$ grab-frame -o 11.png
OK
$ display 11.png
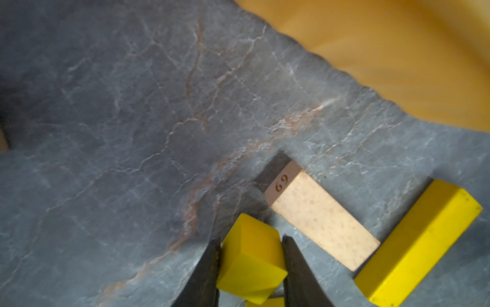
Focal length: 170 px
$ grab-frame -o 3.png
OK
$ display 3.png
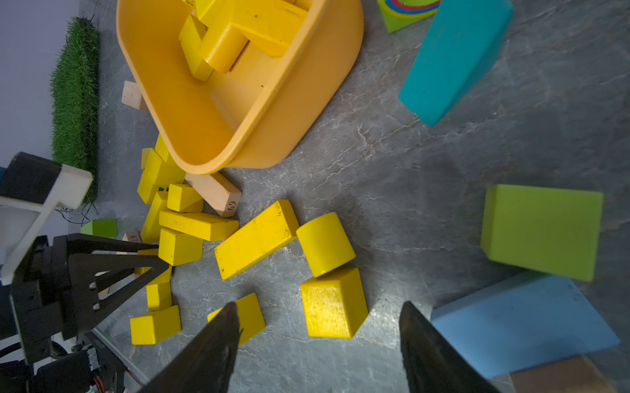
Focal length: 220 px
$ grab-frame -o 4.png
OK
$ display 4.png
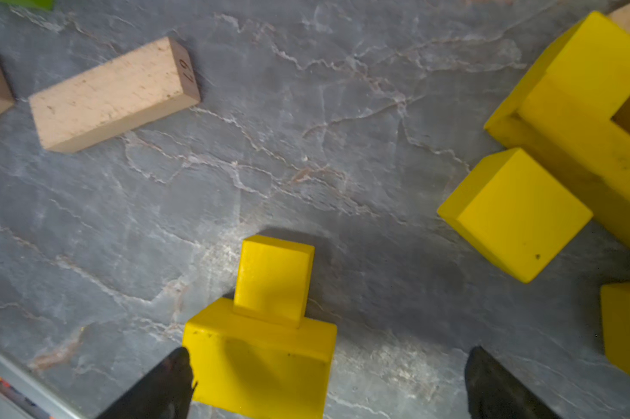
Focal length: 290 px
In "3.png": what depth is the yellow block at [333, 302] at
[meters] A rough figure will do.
Approximately 0.13 m

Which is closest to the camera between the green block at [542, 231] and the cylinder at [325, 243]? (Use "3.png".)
The green block

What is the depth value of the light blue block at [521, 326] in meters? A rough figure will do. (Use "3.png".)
Approximately 0.10 m

